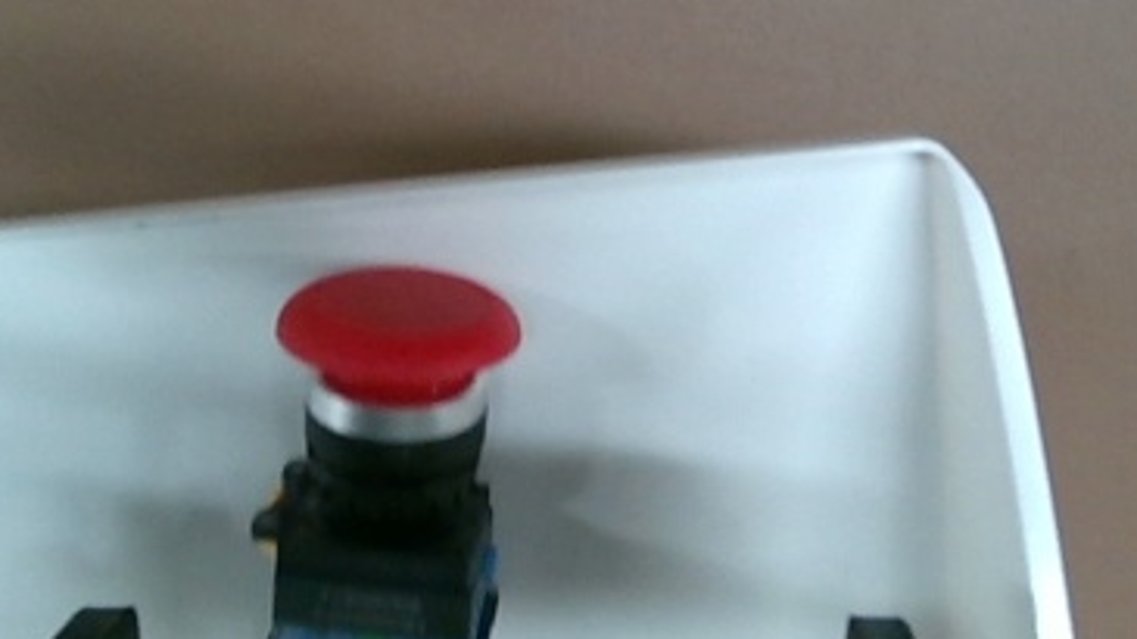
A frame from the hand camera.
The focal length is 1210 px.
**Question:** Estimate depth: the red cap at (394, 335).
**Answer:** 19.8 cm

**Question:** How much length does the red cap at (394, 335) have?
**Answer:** 4.0 cm

